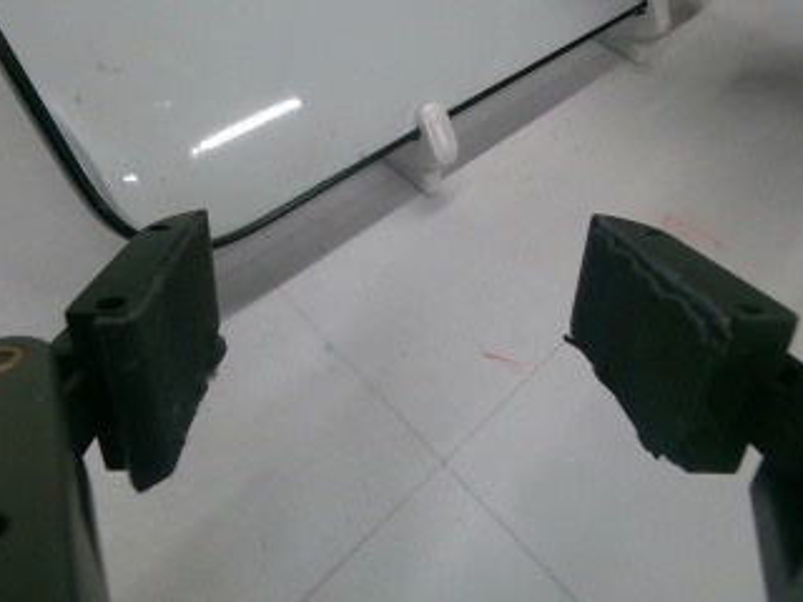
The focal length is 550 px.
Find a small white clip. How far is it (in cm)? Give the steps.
Position in the image: (420, 156)
Edges: (409, 178), (450, 122)
Apparent size = sqrt((450 - 409)**2 + (178 - 122)**2) = 69 px
Actual size ~ 2.8 cm
Distance from the camera = focal length * actual size / apparent size = 550 * 2.8 / 69 = 22.3 cm
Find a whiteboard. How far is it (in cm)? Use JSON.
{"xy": [209, 106], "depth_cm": 15.0}
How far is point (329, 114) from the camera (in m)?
0.174
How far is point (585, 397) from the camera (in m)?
0.177
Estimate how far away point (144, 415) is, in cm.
7.8
